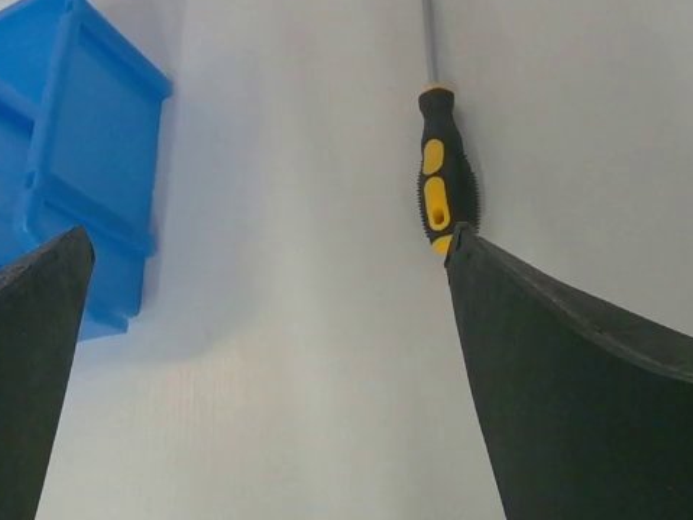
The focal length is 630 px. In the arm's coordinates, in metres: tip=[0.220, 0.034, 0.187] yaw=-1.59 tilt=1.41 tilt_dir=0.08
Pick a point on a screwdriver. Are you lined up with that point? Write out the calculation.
Screwdriver: pixel (440, 135)
Spot straight below the gripper: (464, 370)
Error right in the picture ≈ 0.008 m (measured in the arm's xy plane; from this camera angle, the point appears left of the landing spot)
Error up in the picture ≈ 0.114 m
Picture right, in the arm's axes = (cos(yaw), sin(yaw)) = (cos(-1.59), sin(-1.59)) = (-0.019, -1.000)
Picture up, in the arm's axes = (-sin(yaw), cos(yaw)) = (1.000, -0.019)
Move = error right * picture right + error up * picture up = 0.008 * (-0.019, -1.000) + 0.114 * (1.000, -0.019) = (0.114, -0.010) m
New position = tip + move = (0.220, 0.034) + (0.114, -0.010) = (0.334, 0.024) m
Length of the move = sqrt(0.114^2 + (-0.010)^2) = 0.114 m
Lined up (within 0.02 m)? 0.114 >= 0.02, so no
